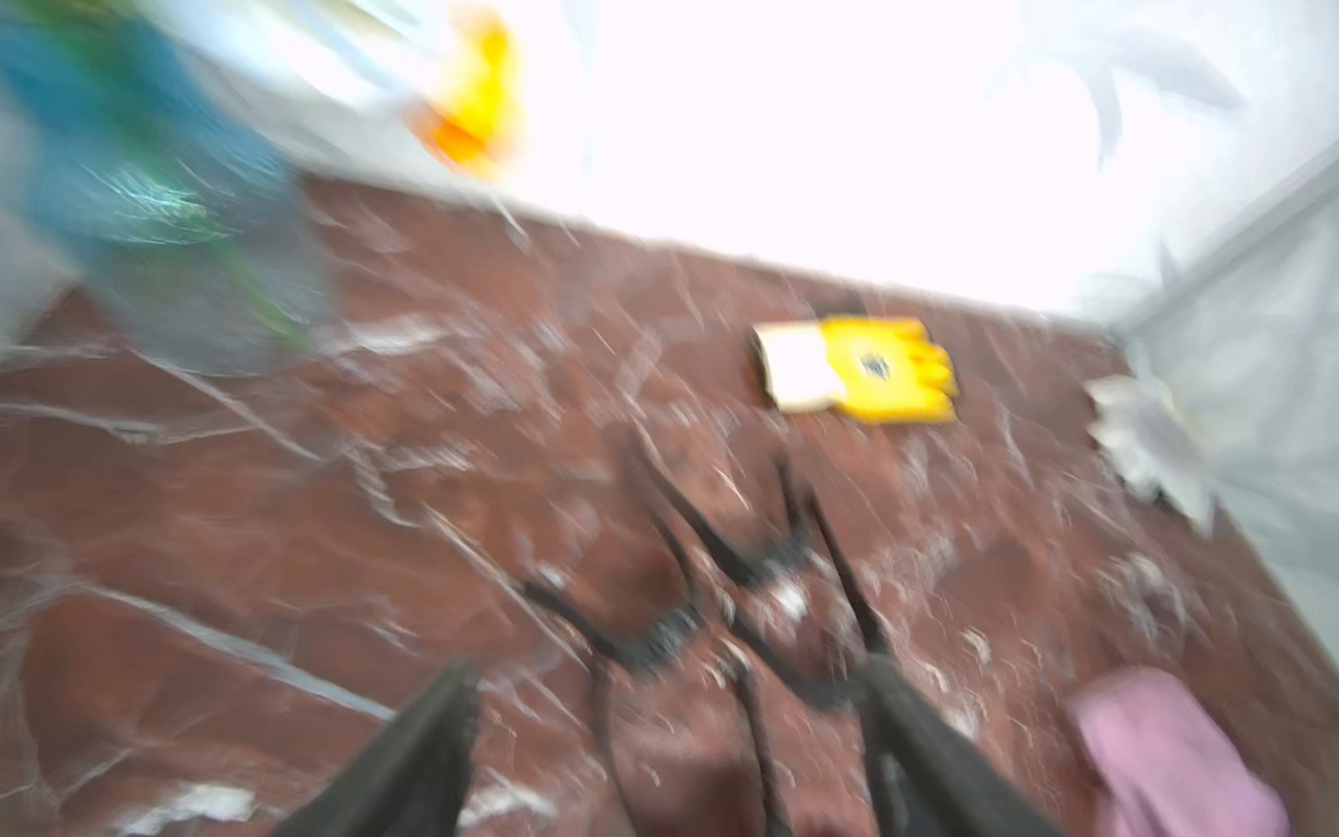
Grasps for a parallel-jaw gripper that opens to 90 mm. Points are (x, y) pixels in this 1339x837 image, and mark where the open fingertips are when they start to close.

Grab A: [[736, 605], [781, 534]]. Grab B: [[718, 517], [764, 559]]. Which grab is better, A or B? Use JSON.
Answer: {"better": "A", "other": "finger_hits_object"}

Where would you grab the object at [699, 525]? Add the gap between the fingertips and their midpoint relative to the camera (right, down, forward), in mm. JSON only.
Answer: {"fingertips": [[709, 511], [782, 616]], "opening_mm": 82, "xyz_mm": [55, 95, 330]}

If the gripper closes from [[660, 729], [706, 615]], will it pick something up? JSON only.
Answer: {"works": false, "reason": "slips"}

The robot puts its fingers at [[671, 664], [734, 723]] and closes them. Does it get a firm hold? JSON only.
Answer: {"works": false, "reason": "finger_hits_object"}

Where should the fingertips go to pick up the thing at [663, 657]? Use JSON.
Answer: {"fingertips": [[653, 603], [662, 685]]}

